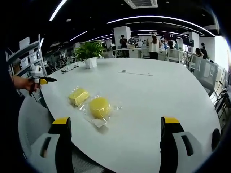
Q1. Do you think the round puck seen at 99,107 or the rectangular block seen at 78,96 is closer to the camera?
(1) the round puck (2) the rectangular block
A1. 1

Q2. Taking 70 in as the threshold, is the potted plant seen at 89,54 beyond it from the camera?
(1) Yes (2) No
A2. 2

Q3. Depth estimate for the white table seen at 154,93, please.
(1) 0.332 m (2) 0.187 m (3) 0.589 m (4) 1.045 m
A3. 1

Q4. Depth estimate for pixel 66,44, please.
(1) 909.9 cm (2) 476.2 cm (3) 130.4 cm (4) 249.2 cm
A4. 2

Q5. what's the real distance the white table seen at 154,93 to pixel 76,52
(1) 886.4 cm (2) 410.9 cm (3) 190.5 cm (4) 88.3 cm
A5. 4

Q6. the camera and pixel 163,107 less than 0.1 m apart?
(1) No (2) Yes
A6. 1

